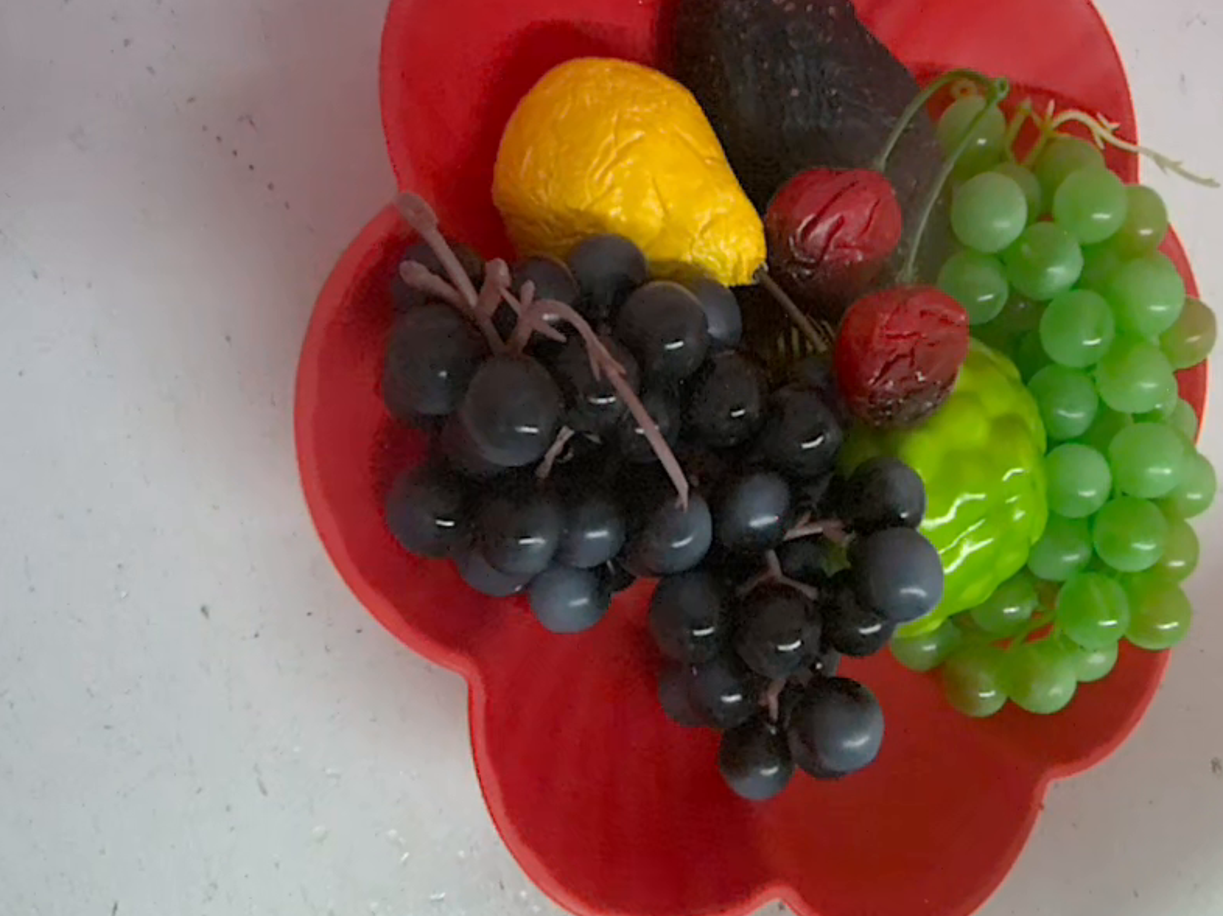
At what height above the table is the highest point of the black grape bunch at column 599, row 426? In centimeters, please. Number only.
8.5
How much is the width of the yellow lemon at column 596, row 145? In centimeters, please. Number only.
3.5
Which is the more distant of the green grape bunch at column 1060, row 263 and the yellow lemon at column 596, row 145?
green grape bunch
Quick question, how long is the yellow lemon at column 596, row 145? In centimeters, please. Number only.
5.1
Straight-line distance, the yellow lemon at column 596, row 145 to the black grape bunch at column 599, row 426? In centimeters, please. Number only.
5.8
